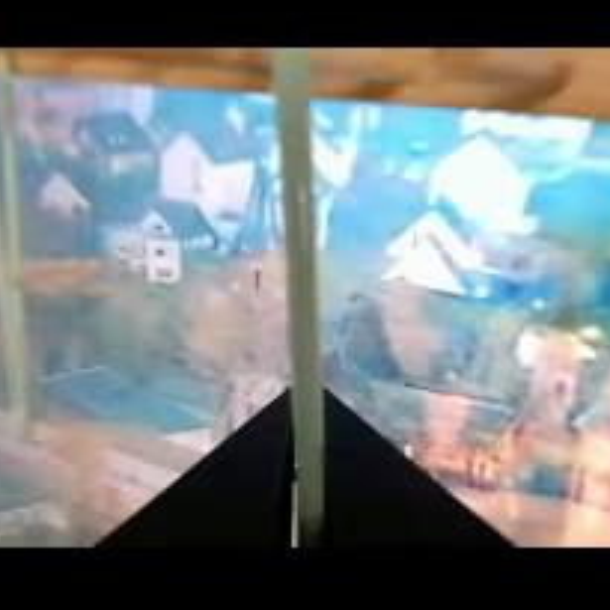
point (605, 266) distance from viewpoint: 0.197 m.
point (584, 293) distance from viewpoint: 0.201 m.
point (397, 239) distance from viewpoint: 0.227 m.
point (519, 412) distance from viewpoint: 0.217 m.
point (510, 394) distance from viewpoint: 0.217 m.
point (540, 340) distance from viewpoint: 0.210 m.
